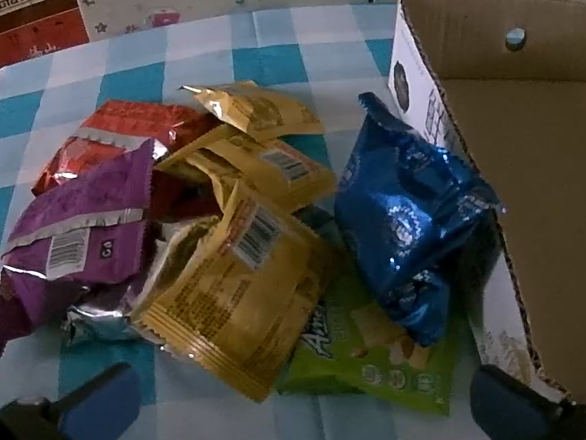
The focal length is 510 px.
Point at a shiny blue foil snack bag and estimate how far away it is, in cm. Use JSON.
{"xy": [408, 201], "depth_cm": 19.7}
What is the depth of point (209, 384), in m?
0.236
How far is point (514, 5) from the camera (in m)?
0.309
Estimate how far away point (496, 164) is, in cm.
30.9
